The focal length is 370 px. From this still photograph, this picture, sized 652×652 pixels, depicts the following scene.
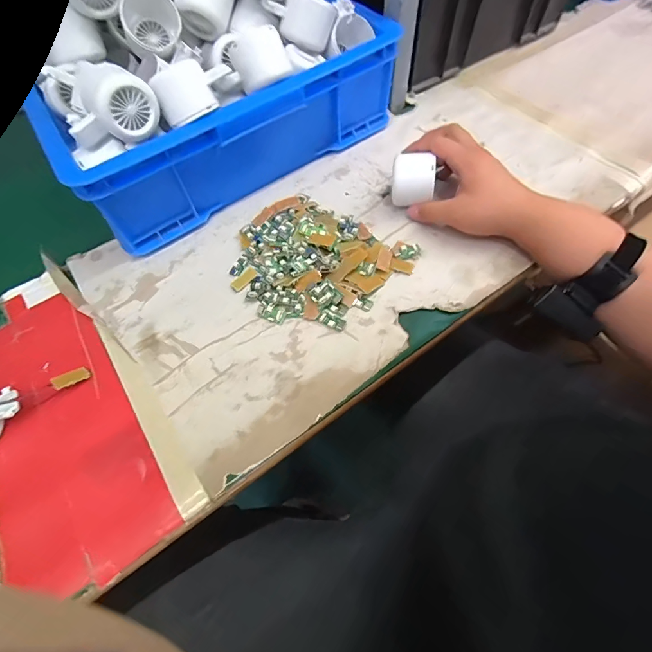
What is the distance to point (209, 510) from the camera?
1.049 ft

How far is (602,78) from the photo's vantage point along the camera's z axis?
571 millimetres

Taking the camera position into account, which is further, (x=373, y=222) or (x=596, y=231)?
(x=373, y=222)

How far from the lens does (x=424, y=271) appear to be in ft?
1.363

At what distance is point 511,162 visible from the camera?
1.627 feet

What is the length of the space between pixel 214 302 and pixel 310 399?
158mm

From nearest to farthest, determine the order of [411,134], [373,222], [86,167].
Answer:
[86,167], [373,222], [411,134]

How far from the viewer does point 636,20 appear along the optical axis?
0.680m

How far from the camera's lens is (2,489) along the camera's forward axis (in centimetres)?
32.6

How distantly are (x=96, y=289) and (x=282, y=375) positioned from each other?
25.0 centimetres

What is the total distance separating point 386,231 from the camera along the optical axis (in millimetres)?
450

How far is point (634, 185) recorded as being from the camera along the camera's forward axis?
46.5 centimetres

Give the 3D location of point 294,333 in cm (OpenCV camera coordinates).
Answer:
(-3.3, 0.8, 38.8)

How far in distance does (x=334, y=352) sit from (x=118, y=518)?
0.236m

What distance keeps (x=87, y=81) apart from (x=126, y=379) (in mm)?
290

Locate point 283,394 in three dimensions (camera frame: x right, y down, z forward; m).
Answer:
(-0.041, 0.066, 0.357)

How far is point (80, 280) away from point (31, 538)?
268mm

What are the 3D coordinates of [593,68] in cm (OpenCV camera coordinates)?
(42.1, -40.4, 58.2)

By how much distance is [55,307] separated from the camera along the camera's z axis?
0.421 m

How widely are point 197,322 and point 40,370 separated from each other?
0.165 m

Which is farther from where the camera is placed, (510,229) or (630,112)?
(630,112)

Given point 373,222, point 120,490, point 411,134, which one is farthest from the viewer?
point 411,134

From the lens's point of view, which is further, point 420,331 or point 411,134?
point 411,134
